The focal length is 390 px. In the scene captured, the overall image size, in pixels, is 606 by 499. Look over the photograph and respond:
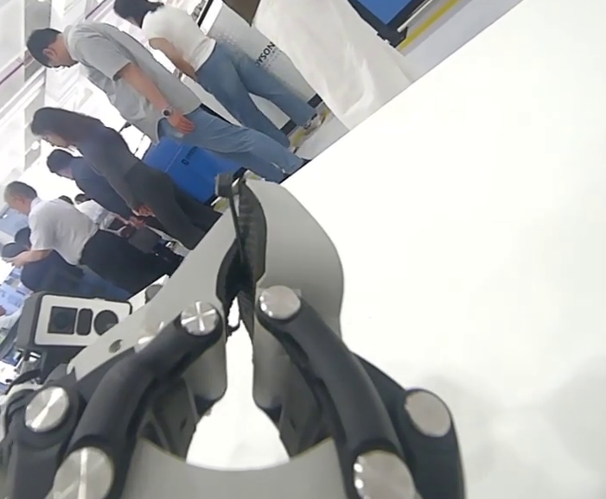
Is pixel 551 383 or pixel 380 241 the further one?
pixel 380 241

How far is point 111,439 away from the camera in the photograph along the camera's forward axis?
0.066 metres

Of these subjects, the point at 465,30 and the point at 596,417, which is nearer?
the point at 596,417

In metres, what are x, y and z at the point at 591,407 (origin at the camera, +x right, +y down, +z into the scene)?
(0.123, 0.066, 0.186)

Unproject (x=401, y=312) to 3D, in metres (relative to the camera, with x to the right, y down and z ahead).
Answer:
(0.073, 0.045, 0.306)

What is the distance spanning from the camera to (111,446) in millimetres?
65

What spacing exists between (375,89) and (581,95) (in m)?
0.962

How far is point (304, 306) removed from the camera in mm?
90

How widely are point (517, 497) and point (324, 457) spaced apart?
17.2cm

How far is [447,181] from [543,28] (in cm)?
14.9

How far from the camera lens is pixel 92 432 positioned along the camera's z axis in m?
0.066

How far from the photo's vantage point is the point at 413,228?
33.7cm

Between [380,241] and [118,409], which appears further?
[380,241]

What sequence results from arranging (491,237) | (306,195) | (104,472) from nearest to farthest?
(104,472) → (491,237) → (306,195)

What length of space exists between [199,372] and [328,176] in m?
0.465

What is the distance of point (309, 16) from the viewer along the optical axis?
1.044 m

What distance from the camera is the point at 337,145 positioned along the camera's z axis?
549 millimetres

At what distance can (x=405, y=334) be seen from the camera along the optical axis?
29.2 centimetres

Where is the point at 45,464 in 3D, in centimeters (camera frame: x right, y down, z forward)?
(-4.4, 3.6, 6.6)

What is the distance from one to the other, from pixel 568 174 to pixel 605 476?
157 mm

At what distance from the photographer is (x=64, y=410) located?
0.071 metres

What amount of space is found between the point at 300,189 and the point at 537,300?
0.416 m

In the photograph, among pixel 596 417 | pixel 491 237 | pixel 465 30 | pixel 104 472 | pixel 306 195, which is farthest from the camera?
pixel 465 30
